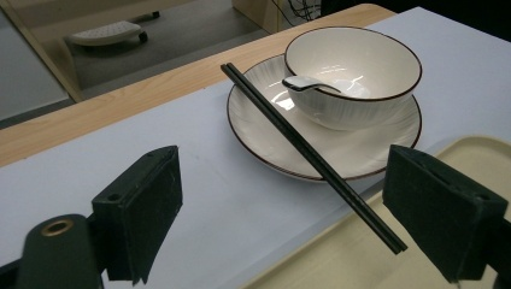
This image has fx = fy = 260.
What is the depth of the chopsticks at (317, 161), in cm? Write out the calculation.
Actual size ≈ 22.7 cm
Endpoints: (224, 63), (402, 251)
Size in the image = √((402 − 224)² + (251 − 63)²) = 259 px
Depth = focal length × actual size / size in the image = 260 × 22.7 / 259 = 22.8 cm
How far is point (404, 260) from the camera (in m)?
0.183
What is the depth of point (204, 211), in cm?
21.9
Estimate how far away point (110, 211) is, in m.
0.061
